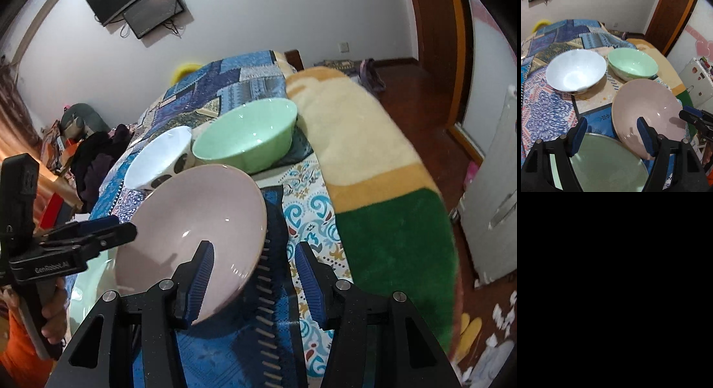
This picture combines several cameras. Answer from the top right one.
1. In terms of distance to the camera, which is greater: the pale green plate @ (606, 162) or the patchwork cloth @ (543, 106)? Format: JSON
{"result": "patchwork cloth"}
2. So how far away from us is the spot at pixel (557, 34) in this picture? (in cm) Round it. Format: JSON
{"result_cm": 37}
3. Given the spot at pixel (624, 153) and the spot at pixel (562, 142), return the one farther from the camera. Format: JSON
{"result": "spot at pixel (624, 153)"}
